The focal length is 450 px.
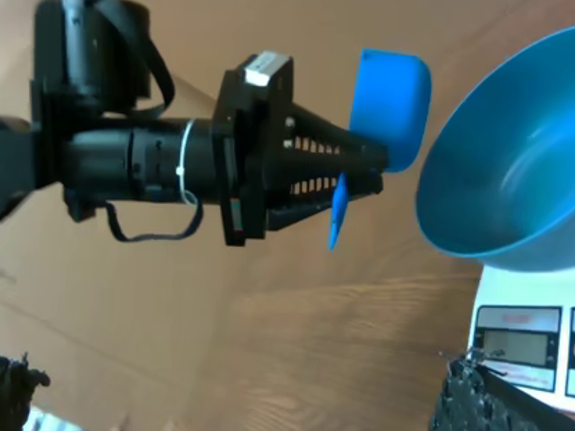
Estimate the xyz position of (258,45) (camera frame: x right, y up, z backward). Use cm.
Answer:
(-5.5, 31.0, -81.6)

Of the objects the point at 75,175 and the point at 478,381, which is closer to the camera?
the point at 478,381

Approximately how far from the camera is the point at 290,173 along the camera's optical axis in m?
0.254

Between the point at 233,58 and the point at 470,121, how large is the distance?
1.954ft

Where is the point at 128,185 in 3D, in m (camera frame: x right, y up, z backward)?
(-0.096, 0.018, -0.262)

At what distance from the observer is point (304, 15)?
721 mm

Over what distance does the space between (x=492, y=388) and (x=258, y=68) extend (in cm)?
26.1

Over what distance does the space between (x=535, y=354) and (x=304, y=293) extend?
1.272 feet

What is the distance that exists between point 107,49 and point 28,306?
69.5 centimetres

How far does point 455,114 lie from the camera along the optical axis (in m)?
0.382

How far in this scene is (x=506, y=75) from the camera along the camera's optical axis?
0.359 m

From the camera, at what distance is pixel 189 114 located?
97.2cm

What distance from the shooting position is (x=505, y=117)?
0.378 m

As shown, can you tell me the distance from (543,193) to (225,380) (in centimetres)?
58.6

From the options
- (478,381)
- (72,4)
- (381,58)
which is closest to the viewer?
(478,381)

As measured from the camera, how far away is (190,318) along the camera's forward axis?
3.025 ft

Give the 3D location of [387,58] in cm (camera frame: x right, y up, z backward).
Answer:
(6.4, 10.2, -30.2)

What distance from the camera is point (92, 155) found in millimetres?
258

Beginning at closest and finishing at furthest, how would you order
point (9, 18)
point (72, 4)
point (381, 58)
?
point (72, 4), point (381, 58), point (9, 18)

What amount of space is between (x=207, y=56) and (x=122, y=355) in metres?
0.620

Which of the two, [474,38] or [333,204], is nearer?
[333,204]

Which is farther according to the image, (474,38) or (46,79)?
(474,38)

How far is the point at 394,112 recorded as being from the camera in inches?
11.43
